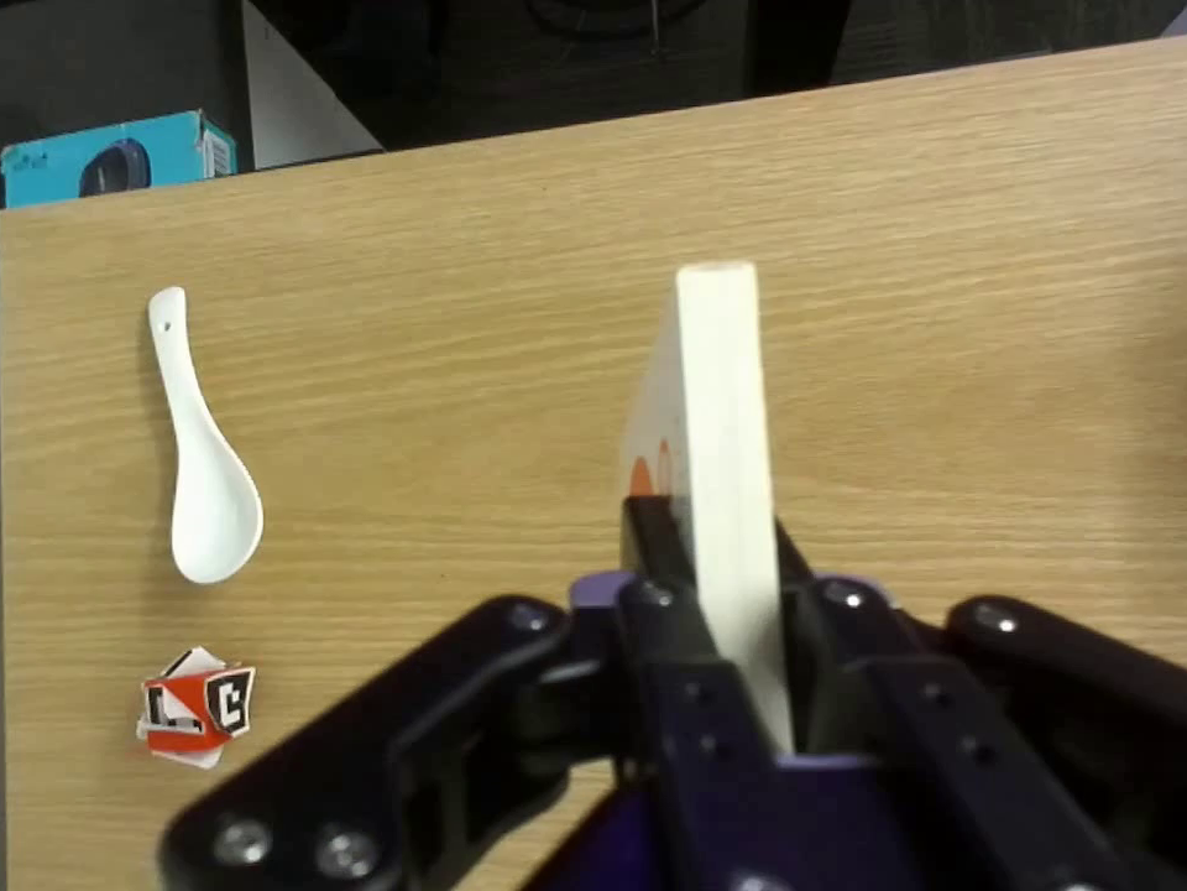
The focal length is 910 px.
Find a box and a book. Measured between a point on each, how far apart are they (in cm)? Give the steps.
Box: pixel (170, 150), depth ≈ 62.7 cm
Book: pixel (696, 447), depth ≈ 14.4 cm
Gap across the image ≈ 34.8 cm
Depth gap = 62.7 − 14.4 = 48.3 cm
Total distance = √(gap across the image² + depth gap²) = √(34.8² + 48.3²) = 59.5 cm
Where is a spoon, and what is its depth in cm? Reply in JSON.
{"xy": [219, 521], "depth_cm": 40.1}
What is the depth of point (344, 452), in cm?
40.2
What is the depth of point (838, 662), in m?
0.11
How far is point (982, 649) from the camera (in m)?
0.12
